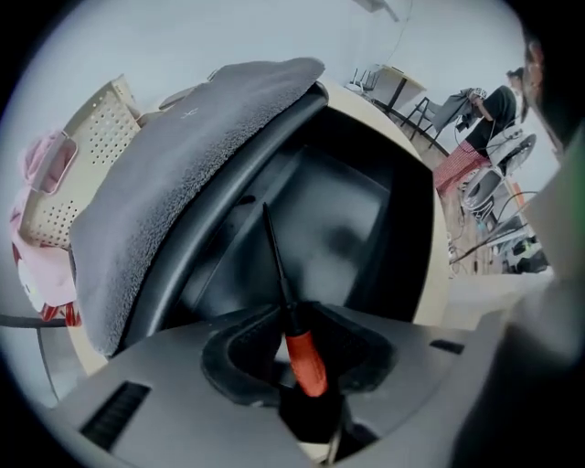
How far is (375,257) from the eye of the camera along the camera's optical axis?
12.3 cm

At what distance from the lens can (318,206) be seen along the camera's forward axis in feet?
0.429

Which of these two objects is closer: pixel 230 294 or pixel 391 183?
pixel 230 294

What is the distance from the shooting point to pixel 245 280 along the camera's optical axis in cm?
10.5

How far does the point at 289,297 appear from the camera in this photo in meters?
0.104

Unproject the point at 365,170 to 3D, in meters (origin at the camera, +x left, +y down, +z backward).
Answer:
(-0.082, -0.075, -0.143)

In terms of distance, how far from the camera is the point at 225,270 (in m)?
0.104

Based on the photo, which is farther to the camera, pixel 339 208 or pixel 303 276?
pixel 339 208

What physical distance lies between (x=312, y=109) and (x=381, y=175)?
107mm

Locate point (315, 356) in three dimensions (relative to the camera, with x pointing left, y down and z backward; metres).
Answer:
(-0.016, 0.092, -0.084)

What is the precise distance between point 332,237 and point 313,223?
21mm

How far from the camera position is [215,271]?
0.337 feet

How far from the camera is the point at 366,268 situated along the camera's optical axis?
0.120 meters

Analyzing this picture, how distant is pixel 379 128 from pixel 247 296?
12.89 inches

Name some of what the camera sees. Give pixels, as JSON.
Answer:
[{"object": "open dark box", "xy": [352, 232]}, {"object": "screwdriver", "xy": [306, 361]}, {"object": "raised grey-lined lid", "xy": [182, 174]}]

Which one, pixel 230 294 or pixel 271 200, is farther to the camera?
pixel 271 200

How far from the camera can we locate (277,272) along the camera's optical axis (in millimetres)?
112

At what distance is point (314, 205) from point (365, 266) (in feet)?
0.249
